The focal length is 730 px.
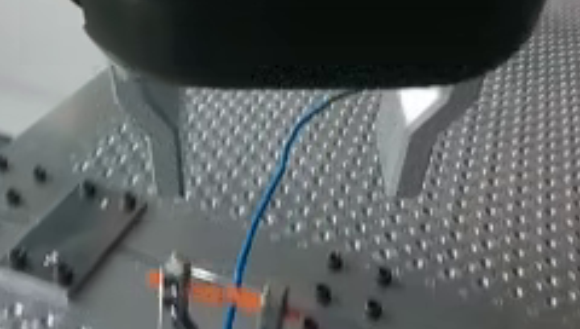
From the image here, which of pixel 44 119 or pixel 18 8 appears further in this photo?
pixel 18 8

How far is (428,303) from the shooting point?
1.453 ft

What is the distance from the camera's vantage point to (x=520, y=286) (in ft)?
1.532

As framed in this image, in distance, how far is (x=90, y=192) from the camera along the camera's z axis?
0.483m

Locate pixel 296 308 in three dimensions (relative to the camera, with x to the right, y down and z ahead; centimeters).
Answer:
(0.3, 8.2, 42.4)

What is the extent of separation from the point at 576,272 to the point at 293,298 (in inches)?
7.40

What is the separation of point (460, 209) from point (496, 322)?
111 mm

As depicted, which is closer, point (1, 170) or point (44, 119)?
point (1, 170)

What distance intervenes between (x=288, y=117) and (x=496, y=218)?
0.609 feet

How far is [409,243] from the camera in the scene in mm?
489

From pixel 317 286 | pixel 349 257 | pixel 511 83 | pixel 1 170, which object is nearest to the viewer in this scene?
pixel 317 286

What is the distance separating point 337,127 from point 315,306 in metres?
0.216

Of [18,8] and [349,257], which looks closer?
[349,257]

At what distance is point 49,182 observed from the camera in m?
0.495

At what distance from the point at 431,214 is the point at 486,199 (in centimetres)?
5.1

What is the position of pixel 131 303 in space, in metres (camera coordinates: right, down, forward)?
(-0.089, 0.078, 0.410)

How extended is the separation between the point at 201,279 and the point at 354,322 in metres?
0.090

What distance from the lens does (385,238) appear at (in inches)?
19.33

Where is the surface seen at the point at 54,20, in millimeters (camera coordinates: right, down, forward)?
(-599, -366, 1823)

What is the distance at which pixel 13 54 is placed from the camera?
75.48 inches

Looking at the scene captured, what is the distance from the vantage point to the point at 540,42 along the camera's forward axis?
0.820 meters

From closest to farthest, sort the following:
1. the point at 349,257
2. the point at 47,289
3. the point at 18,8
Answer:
1. the point at 47,289
2. the point at 349,257
3. the point at 18,8

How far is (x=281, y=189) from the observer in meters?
0.526
